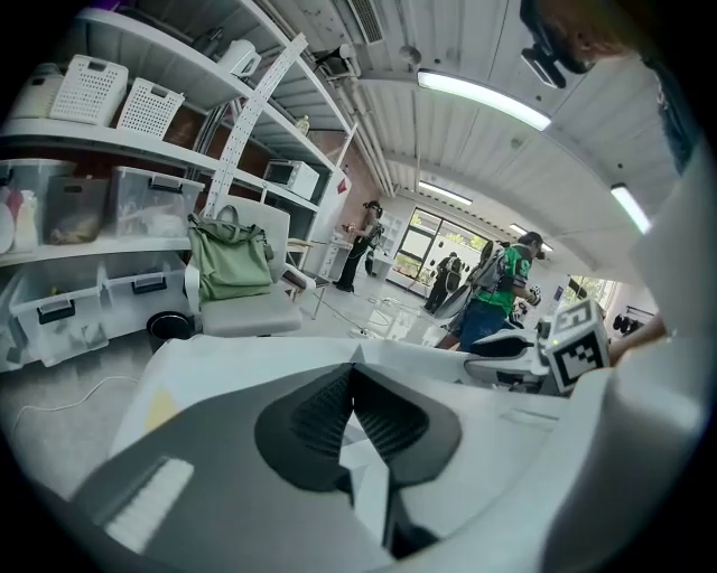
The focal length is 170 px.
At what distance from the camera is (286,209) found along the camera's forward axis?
1.641 metres

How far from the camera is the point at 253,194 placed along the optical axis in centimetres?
139.6

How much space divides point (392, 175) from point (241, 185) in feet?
13.288

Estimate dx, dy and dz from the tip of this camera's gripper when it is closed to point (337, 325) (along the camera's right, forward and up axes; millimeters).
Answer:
(-169, 1607, -376)

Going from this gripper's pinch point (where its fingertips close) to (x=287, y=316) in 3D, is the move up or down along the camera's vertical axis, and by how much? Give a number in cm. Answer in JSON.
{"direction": "down", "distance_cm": 10.3}

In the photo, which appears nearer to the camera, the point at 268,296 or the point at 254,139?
the point at 268,296

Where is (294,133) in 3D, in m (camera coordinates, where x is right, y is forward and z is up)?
(-0.394, 0.873, 1.004)

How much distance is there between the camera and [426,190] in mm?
4007

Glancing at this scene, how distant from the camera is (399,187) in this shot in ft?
14.878

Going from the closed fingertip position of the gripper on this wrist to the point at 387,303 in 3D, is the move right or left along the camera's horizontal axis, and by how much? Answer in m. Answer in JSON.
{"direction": "right", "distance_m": 0.610}

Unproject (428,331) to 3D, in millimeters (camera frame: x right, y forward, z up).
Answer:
(1207, 2528, -773)

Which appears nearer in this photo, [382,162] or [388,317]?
[388,317]

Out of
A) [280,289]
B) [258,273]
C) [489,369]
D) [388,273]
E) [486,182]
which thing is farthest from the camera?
[388,273]

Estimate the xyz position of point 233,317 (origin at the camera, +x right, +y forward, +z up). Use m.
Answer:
(-0.482, 0.594, -0.136)

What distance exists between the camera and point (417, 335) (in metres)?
2.224

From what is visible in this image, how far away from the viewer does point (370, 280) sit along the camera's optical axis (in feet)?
14.275

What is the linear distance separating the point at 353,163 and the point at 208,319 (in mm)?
3349

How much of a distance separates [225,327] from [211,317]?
0.250 feet

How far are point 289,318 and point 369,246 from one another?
2037mm

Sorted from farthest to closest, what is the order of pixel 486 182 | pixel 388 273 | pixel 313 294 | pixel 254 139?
pixel 388 273, pixel 486 182, pixel 313 294, pixel 254 139

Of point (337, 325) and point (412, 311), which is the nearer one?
point (337, 325)

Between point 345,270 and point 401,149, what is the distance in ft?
8.688

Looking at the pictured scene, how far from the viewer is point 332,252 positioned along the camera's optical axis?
2.508 meters

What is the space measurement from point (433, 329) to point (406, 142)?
339.6cm

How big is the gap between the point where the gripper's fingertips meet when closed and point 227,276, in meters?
0.754

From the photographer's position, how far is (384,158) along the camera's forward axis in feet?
9.972

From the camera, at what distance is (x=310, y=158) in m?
1.316
